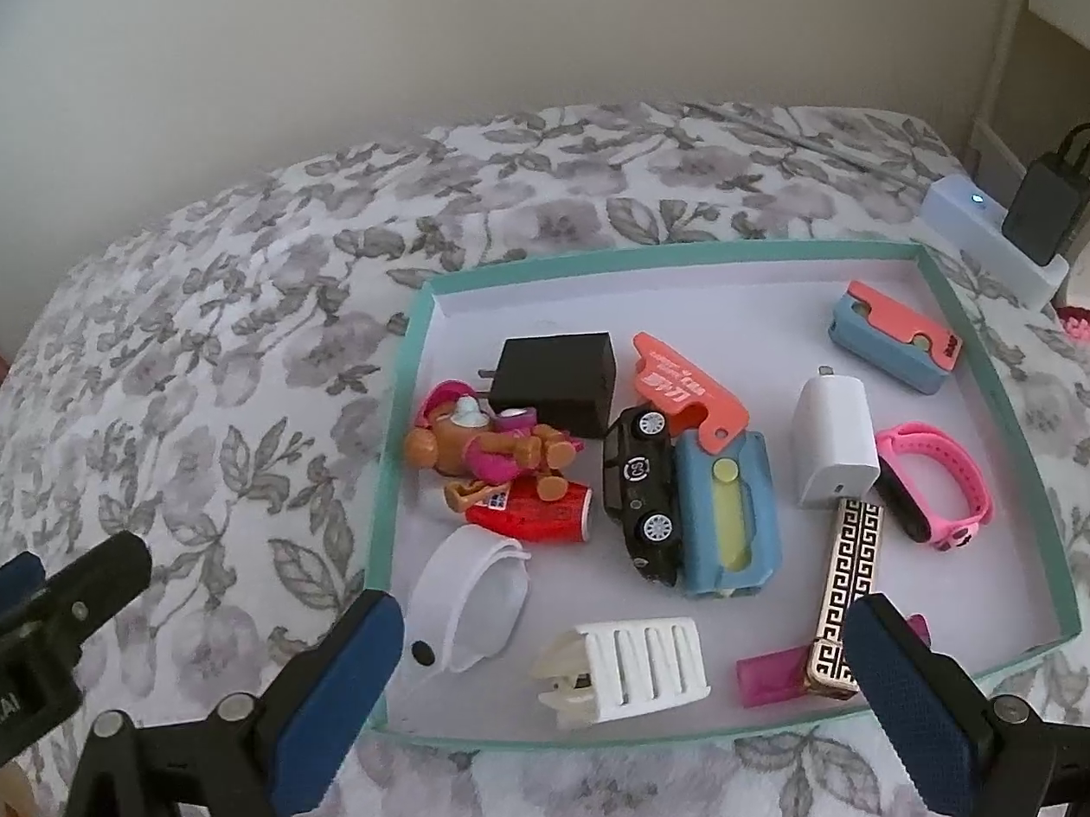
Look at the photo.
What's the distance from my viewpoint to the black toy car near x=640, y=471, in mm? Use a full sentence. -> The black toy car near x=640, y=471 has a depth from the camera of 202mm.
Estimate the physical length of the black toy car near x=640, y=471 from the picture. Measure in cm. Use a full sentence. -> Physically, the black toy car near x=640, y=471 is about 6.8cm in length.
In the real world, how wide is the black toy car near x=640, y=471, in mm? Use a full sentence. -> The true width of the black toy car near x=640, y=471 is 28mm.
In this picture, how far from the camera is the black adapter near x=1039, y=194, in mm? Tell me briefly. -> The black adapter near x=1039, y=194 is at a depth of 226mm.
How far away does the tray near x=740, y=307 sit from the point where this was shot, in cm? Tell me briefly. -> The tray near x=740, y=307 sits 28.1cm from the camera.
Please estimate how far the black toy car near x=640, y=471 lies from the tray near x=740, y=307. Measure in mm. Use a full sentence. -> Taking depth into account, the black toy car near x=640, y=471 and the tray near x=740, y=307 are 130mm apart.
